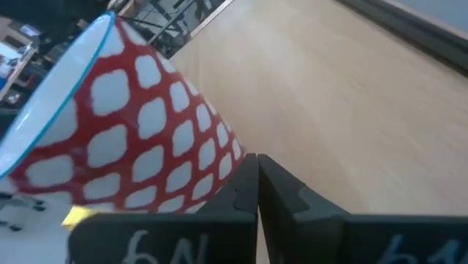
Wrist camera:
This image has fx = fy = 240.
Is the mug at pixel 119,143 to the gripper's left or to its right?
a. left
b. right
a
